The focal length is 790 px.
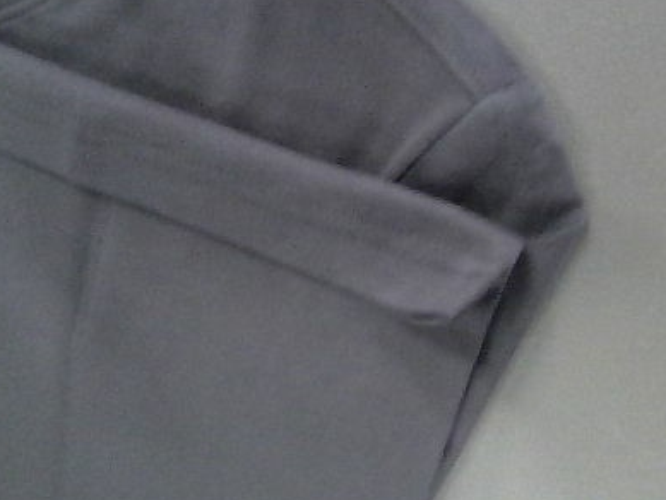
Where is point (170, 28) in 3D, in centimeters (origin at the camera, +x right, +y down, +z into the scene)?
(-5.1, -7.0, 25.3)

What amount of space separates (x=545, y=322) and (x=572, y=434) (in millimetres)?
35

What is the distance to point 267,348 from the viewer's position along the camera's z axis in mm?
260

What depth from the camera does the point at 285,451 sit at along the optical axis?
0.263 meters

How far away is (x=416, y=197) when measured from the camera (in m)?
0.235

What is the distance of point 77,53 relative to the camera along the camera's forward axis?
0.262m

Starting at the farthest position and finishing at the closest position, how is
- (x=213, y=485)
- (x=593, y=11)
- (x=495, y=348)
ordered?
(x=213, y=485), (x=495, y=348), (x=593, y=11)

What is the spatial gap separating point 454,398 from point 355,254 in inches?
2.13

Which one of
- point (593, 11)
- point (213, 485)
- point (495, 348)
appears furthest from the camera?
point (213, 485)

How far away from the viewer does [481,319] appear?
9.38 inches

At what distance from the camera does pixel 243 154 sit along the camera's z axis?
0.246 meters

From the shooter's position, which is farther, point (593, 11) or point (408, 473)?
point (408, 473)

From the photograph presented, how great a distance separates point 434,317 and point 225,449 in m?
0.087

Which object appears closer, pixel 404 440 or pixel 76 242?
pixel 404 440

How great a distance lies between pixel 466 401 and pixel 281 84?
0.374 feet

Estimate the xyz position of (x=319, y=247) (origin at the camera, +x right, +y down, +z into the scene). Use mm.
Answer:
(-4, -1, 245)

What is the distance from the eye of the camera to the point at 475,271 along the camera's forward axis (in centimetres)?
23.4

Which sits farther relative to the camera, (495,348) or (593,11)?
(495,348)

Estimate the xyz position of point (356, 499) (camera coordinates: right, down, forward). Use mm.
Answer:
(8, 81, 258)

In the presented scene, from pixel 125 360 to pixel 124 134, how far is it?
77mm

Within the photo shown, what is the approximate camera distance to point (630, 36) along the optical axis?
0.217 m

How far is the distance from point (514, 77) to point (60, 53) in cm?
14.7

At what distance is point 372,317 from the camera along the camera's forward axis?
0.811 ft
